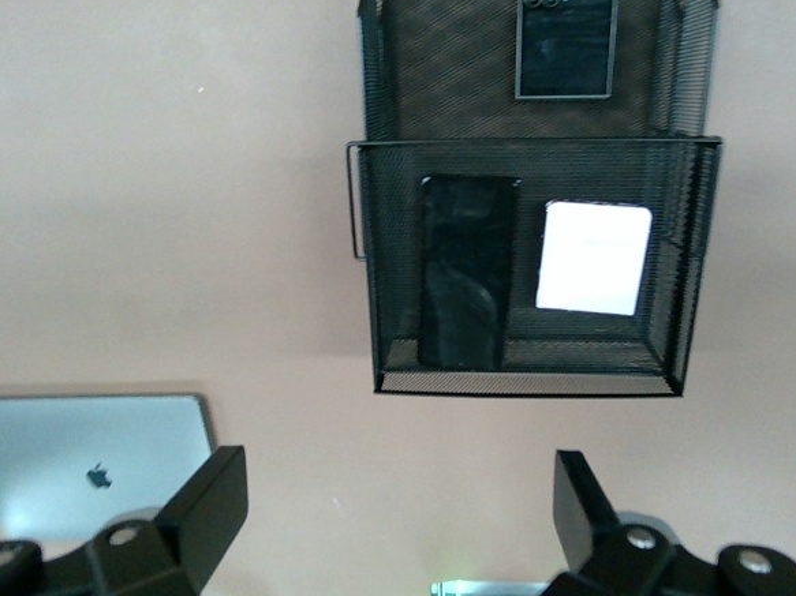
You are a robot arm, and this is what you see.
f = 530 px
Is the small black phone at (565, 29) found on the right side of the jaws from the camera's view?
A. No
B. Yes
B.
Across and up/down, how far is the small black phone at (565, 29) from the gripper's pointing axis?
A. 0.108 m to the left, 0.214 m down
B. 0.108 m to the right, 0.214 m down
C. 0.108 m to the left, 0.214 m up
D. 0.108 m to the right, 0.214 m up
D.
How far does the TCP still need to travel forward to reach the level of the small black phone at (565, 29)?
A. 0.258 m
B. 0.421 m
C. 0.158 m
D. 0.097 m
A.
